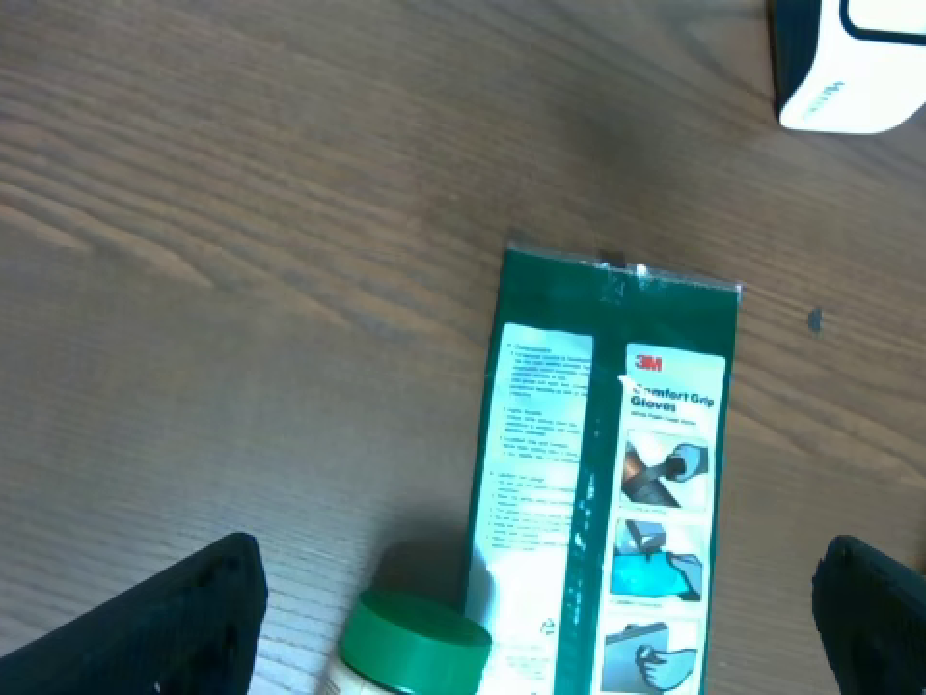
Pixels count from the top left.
Input: You're looking through the wrist camera. How would you move to aim straight at the small jar located at (x=411, y=647)? Round it.
Output: Slide 0.05 m left and 0.15 m down.
Input: Which side of the fingers is the package located at (x=614, y=336) on, and how far over? Round it.
Output: It comes to 0.04 m right.
Input: From where this photo was taken, how far away is the small jar located at (x=411, y=647)? Round it.
Output: The depth is 0.25 m.
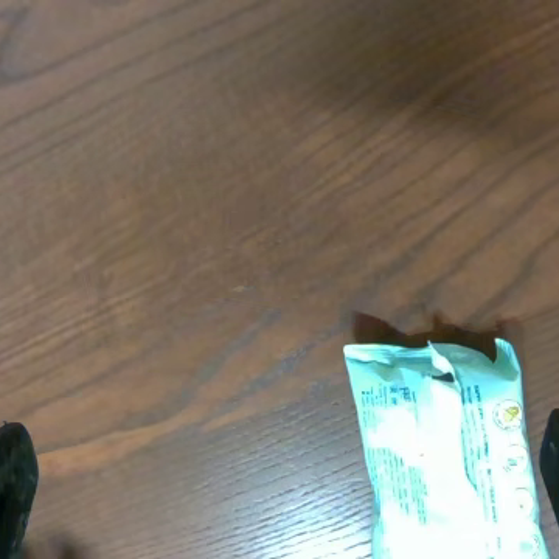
Input: Which side of the fingers is the pale green packet located at (x=438, y=398) on, and how far over? Round it.
Output: It comes to 0.07 m right.
Input: From where this photo was taken, how far away is the pale green packet located at (x=438, y=398)? Round it.
Output: The depth is 0.22 m.
